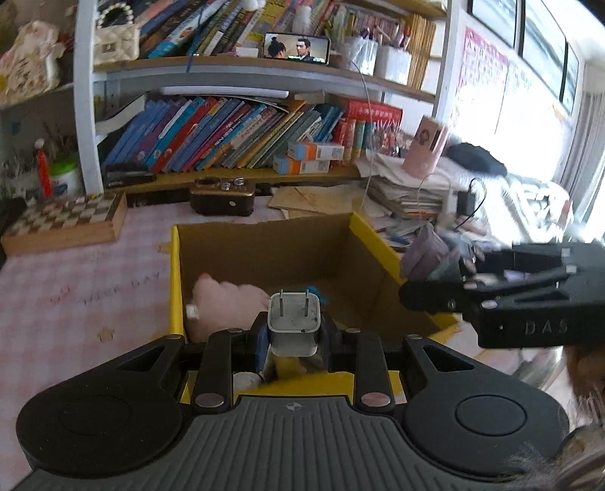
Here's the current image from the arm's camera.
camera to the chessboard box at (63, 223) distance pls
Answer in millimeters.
403 millimeters
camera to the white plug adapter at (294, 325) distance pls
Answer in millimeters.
123 millimeters
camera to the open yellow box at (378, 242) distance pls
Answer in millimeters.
329 millimeters
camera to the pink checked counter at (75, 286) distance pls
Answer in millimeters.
346 millimeters
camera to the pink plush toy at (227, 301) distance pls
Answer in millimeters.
280 millimeters
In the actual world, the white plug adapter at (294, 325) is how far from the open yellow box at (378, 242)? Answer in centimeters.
23.4 centimeters
